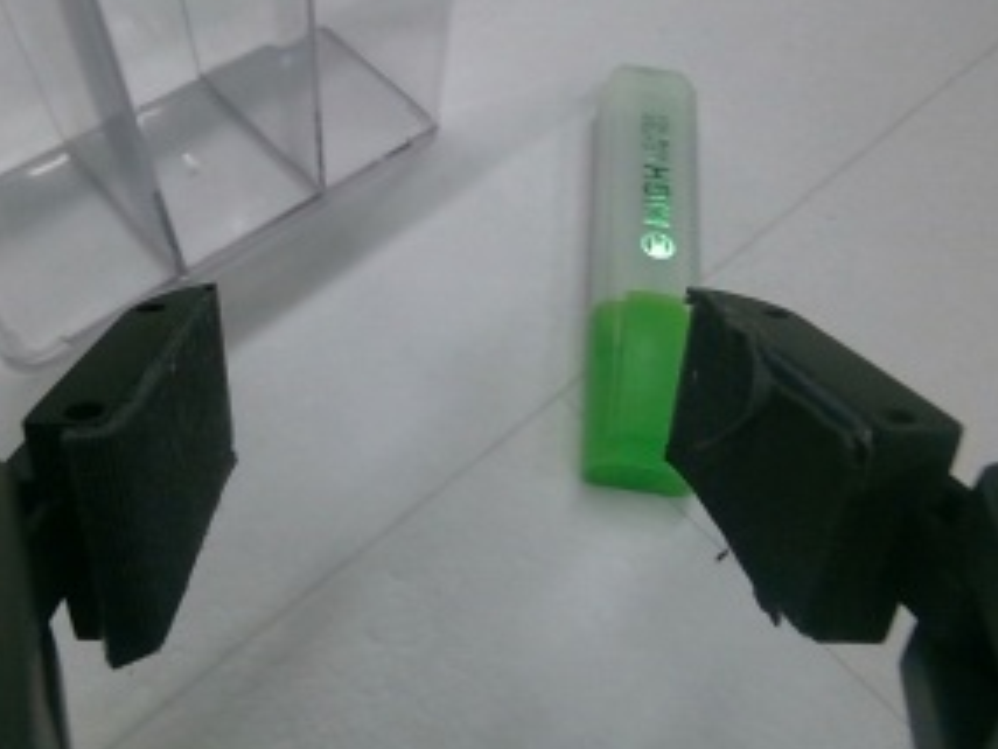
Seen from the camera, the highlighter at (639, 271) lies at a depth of 16.9 cm.
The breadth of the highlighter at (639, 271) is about 2.4 cm.
